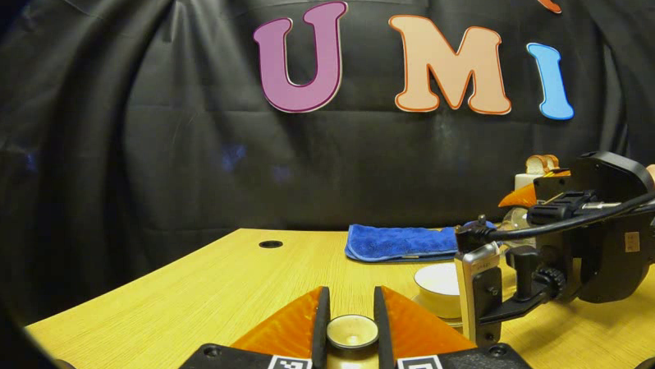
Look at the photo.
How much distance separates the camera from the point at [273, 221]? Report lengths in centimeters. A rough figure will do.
Roughly 69 centimeters.
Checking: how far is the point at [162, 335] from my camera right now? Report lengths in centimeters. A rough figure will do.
Roughly 18 centimeters.
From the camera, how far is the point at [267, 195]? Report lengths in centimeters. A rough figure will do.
68 centimeters.
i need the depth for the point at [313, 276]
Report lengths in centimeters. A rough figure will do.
39 centimeters from the camera.
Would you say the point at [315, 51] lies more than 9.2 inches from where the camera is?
yes
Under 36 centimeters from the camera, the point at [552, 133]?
no
